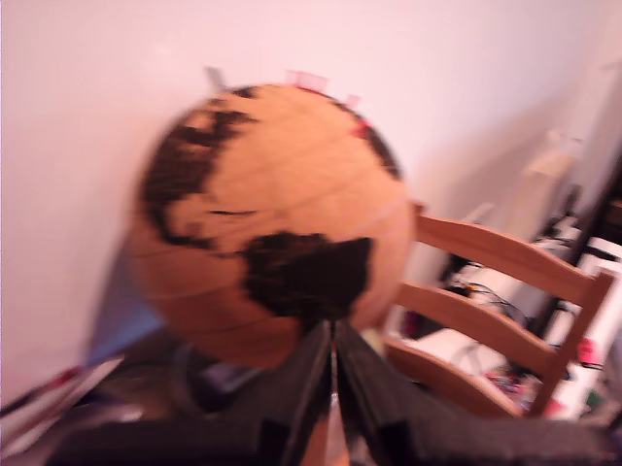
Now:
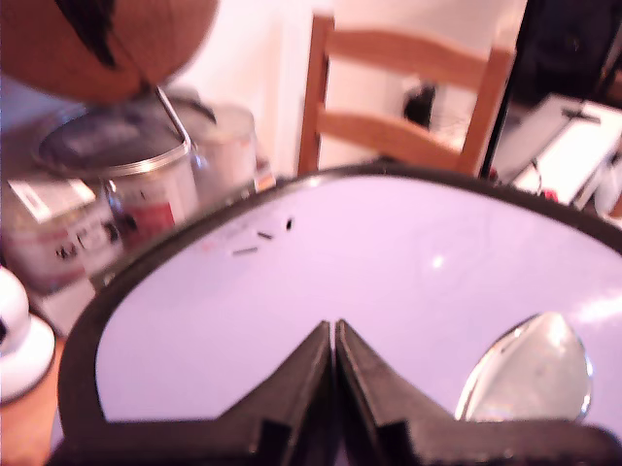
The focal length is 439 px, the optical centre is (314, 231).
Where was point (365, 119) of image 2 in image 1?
[450, 298]
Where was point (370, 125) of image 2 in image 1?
[455, 304]
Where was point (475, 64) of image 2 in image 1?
[576, 277]
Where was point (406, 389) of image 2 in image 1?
on the gripper
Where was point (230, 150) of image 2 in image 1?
hidden
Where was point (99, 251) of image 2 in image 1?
out of view
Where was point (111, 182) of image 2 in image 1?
hidden
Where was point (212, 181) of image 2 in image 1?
hidden
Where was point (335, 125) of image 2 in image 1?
[417, 297]
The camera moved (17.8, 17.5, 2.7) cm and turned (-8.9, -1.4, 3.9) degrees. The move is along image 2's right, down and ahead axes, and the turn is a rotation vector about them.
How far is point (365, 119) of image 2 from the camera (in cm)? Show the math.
Same point in image 1: (450, 298)
Lens distortion: small
Without the rotation = (450, 298) rotated by (8.9, 1.4, -3.9) degrees = (462, 220)
Disparity in y = 220 − 119 = 101 px
Pixels from centre = 220 − 231 = -11 px
Depth = (focal length × move down − pixels from centre × move ahead) ÷ disparity = (439 × 17.5 − (-11) × 2.7) ÷ 101 = (7682.5 − (-29.7)) ÷ 101 = 7712.2 ÷ 101 = 76.4 cm
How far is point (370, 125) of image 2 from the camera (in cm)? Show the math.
Same point in image 1: (455, 304)
Lens distortion: small
Without the rotation = (455, 304) rotated by (8.9, 1.4, -3.9) degrees = (468, 225)
Disparity in y = 225 − 125 = 100 px
Pixels from centre = 225 − 231 = -6 px
Depth = (focal length × move down − pixels from centre × move ahead) ÷ disparity = (439 × 17.5 − (-6) × 2.7) ÷ 100 = (7682.5 − (-16.2)) ÷ 100 = 7698.7 ÷ 100 = 77.0 cm
